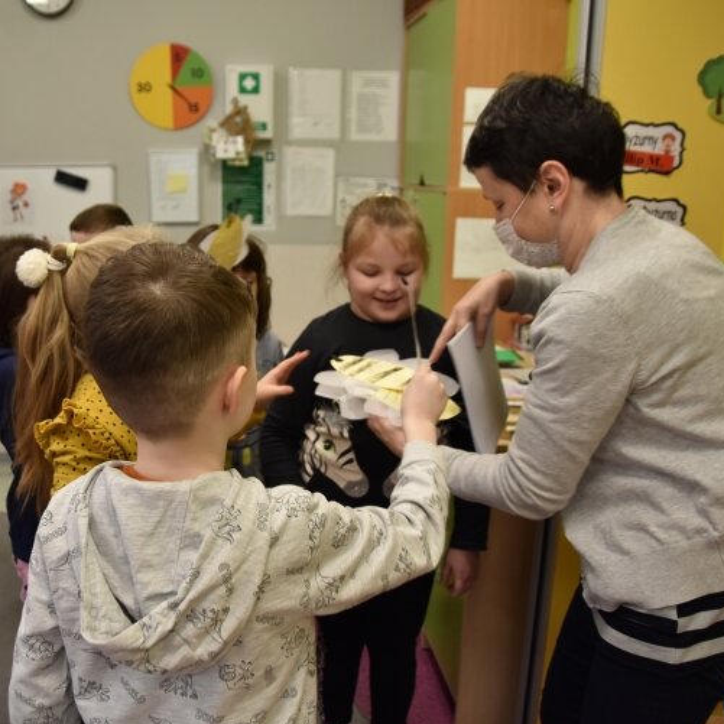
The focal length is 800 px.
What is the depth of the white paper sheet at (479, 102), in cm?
291.6
